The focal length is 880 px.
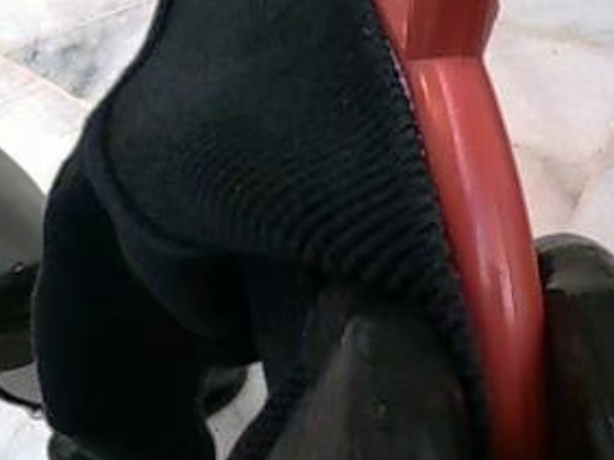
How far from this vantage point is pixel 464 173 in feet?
0.233

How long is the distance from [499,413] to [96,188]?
0.266 ft

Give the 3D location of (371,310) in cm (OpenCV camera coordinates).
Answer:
(0.5, 0.6, 6.9)

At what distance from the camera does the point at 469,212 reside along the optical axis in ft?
0.230

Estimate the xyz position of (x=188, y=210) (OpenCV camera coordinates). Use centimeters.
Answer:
(-1.3, -0.2, 10.5)

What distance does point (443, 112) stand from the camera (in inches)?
2.88

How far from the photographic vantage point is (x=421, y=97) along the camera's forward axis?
0.245 feet

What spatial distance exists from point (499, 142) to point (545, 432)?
0.96 inches

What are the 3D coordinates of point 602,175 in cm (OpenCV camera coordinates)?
(30.8, -5.8, 88.8)

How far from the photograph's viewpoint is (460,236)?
7.0 centimetres

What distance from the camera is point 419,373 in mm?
62

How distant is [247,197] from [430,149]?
23 mm

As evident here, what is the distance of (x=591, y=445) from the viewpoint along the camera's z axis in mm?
58

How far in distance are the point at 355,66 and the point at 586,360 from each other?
0.117ft

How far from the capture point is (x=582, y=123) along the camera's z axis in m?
0.917

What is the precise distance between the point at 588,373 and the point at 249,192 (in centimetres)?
4.0

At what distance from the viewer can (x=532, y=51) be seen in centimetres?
96.4
